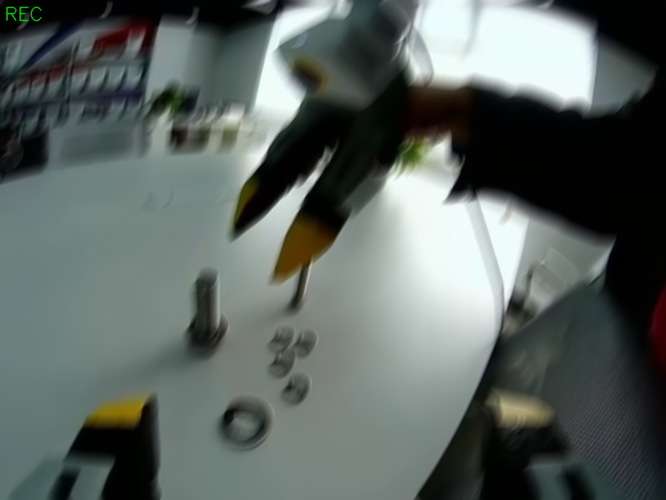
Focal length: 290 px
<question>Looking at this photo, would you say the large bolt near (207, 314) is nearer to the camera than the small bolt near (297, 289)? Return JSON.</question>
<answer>{"result": true}</answer>
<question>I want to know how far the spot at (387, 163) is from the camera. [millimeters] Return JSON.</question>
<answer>{"result_mm": 200}</answer>
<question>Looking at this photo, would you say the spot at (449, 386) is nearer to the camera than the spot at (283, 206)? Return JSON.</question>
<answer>{"result": true}</answer>
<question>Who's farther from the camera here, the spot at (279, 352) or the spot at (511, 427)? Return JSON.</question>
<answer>{"result": "spot at (279, 352)"}</answer>
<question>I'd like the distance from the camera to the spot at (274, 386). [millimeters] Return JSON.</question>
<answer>{"result_mm": 215}</answer>
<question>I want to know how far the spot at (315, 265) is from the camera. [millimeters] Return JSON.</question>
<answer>{"result_mm": 416}</answer>
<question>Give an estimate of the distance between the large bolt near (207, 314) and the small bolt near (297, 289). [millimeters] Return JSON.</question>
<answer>{"result_mm": 116}</answer>
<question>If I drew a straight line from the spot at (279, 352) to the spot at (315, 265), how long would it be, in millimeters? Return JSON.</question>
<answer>{"result_mm": 181}</answer>
